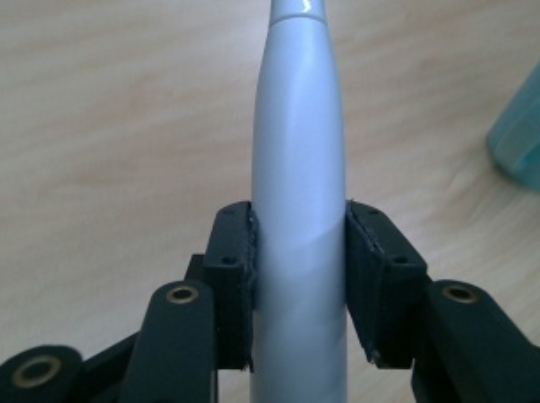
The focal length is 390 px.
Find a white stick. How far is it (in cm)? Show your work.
Location: (300, 384)
Opposite edges: (255, 212), (342, 212)
Size in the image = 342 - 255 = 87 px
Physical size ~ 2.2 cm
Depth = focal length * physical size / size in the image = 390 * 2.2 / 87 = 9.9 cm
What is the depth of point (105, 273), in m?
0.23
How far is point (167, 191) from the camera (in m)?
0.26
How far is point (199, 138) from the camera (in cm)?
28.6
